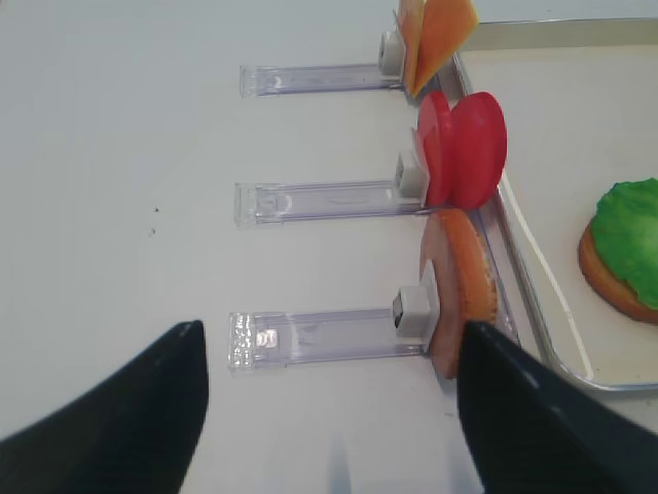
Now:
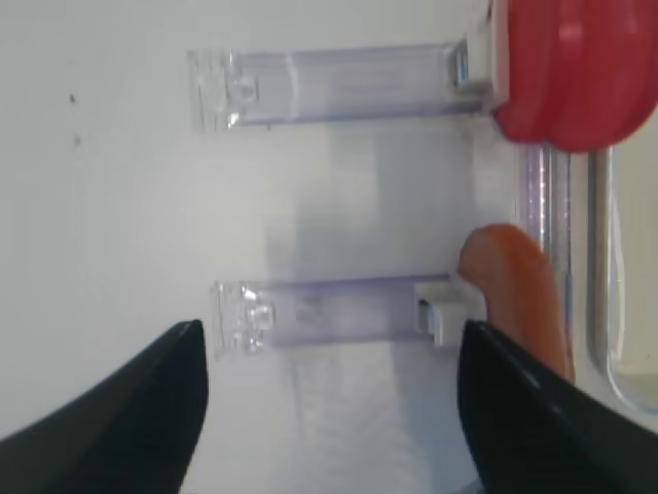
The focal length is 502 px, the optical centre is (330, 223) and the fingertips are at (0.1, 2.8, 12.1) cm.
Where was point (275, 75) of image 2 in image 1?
[288, 197]
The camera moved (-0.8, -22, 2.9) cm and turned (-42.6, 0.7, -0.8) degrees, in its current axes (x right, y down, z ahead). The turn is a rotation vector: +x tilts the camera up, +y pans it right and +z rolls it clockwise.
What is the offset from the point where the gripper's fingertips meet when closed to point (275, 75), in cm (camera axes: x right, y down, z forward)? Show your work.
Match in image 1: (288, 197)
Lens distortion: small
Without the rotation = (288, 197) rotated by (42.6, -0.7, 0.8) degrees = (266, -291)
Disparity in y = -291 − 75 = -366 px
Pixels from centre = -291 − 223 = -514 px
Depth = (focal length × move down − pixels from centre × move ahead) ÷ disparity = (502 × (-22) − (-514) × 2.9) ÷ (-366) = (-11044 − (-1490.6)) ÷ (-366) = -9553.4 ÷ (-366) = 26.1 cm
Right of the camera = (x − centre x) × depth ÷ focal length = (275 − 330) × 26.1 ÷ 502 = -2.9 cm
Down from the camera = (y − centre y) × depth ÷ focal length = (75 − 223) × 26.1 ÷ 502 = -7.7 cm
Offset = (right, down, depth) − fingertips = (-2.9, -7.7, 26.1) − (0.1, 2.8, 12.1) = (-3.0, -10.5, 14.0) cm
Between the fingers? no
